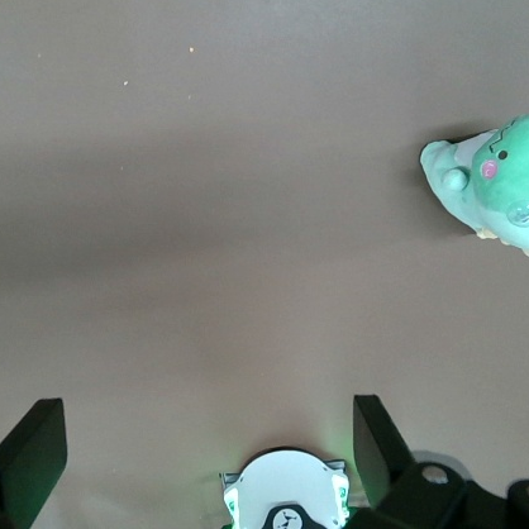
Moving forward 0.6 m along where it's aimed, does the hand stay short of the toy located at (524, 181)? No.
How much should the hand move up or down, in its own frame, to line up with the toy located at (524, 181)? Up: 0.069 m.
I need to line up with the toy located at (524, 181). How far sideways? Right: 0.255 m.
